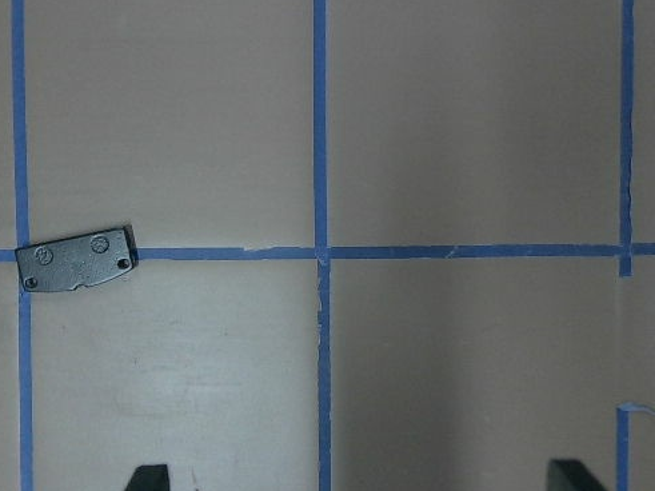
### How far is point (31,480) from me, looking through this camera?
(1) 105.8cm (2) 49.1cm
2

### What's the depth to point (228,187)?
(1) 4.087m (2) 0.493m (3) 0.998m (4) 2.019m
2

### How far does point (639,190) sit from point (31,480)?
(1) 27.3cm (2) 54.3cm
2

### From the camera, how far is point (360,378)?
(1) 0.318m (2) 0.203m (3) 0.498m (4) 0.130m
3

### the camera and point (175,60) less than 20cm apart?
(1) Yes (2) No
2

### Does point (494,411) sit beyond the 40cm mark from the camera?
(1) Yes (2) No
1

